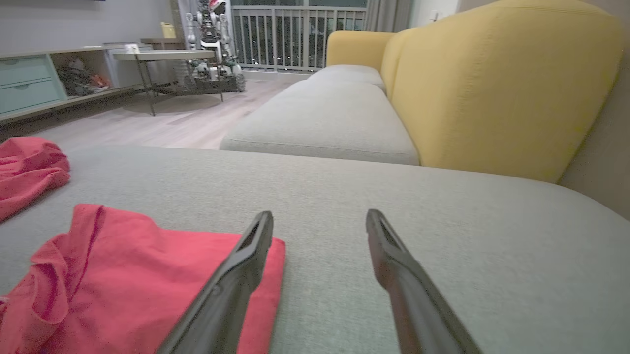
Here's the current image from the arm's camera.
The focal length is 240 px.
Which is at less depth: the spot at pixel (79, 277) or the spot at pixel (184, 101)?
the spot at pixel (79, 277)

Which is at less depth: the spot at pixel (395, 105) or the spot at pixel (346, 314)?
the spot at pixel (346, 314)

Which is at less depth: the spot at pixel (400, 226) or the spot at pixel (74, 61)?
the spot at pixel (400, 226)

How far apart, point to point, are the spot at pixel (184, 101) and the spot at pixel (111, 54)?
~0.66 meters

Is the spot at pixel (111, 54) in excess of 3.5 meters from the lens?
no

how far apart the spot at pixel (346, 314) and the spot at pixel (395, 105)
~1.22 meters

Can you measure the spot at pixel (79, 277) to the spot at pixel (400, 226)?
~0.30 meters

